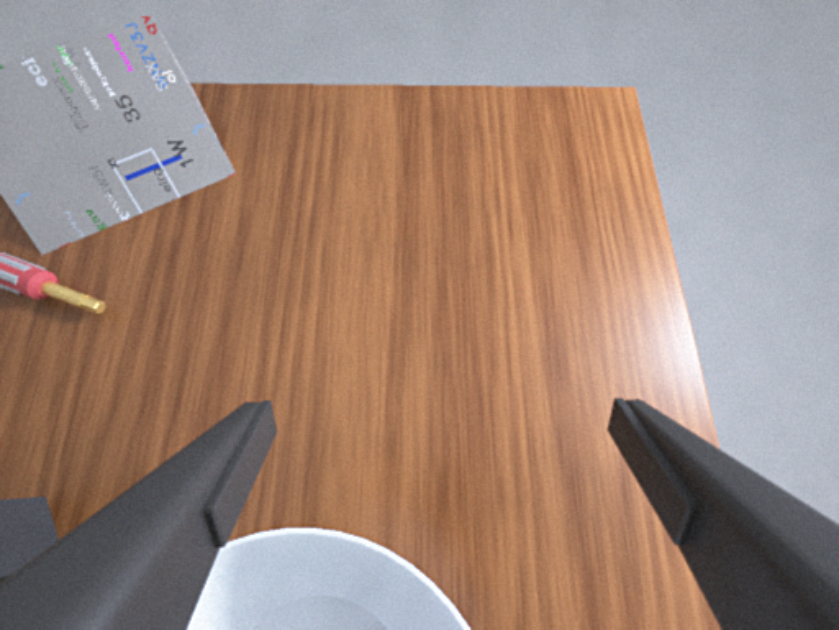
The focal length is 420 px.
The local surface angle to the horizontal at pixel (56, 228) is 31°.
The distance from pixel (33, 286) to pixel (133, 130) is 4.3 inches.
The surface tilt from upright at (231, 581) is 35°.
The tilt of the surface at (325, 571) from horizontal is 49°.
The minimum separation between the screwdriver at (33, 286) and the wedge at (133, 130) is 0.4 inches.
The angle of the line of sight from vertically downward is 20°.
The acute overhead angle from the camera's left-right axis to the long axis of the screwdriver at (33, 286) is 21°.
